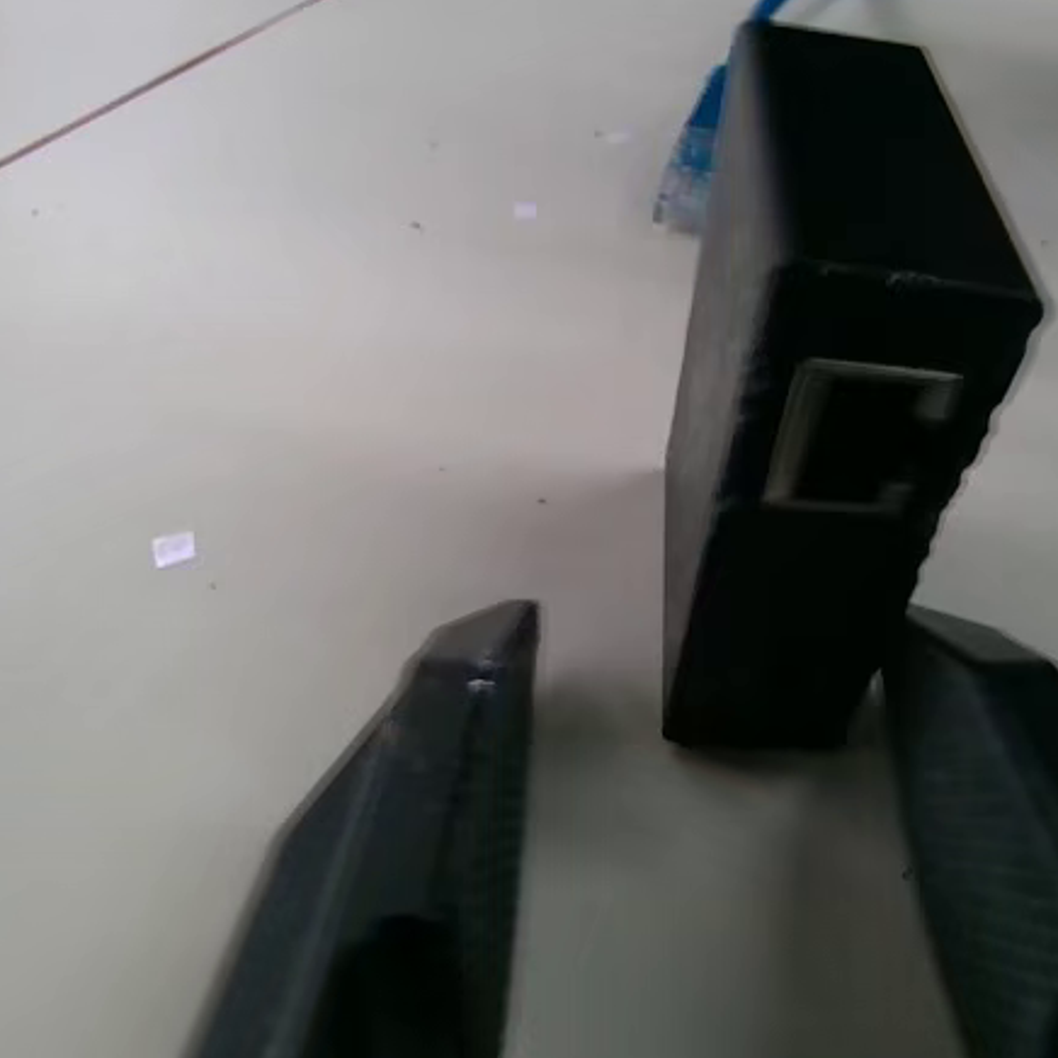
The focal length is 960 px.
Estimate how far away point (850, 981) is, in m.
0.083
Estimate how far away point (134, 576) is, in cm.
11.3
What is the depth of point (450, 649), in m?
0.086
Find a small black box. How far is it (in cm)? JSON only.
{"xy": [865, 314], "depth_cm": 6.9}
